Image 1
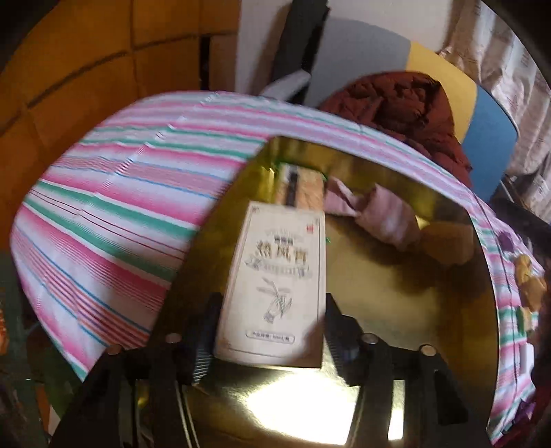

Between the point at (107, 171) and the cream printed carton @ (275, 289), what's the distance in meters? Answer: 0.296 m
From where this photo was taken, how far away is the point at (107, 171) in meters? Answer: 0.226 m
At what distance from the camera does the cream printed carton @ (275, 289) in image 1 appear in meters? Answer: 0.102 m
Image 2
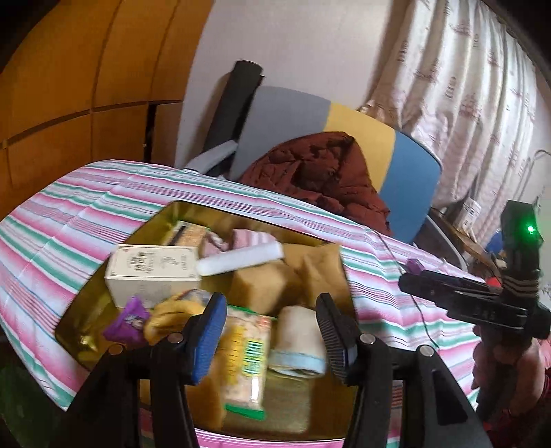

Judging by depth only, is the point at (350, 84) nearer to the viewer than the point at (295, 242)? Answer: No
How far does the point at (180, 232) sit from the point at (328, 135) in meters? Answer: 0.823 m
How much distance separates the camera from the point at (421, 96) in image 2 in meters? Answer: 0.740 m
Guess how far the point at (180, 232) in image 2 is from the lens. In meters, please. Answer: 0.293 m
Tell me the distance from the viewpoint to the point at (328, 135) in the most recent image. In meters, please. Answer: 0.847 m
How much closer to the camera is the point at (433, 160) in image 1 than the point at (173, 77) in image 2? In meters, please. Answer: 0.296 m
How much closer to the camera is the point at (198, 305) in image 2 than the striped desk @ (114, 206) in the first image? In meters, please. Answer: 0.030 m
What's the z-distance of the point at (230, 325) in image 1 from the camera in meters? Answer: 0.091 m
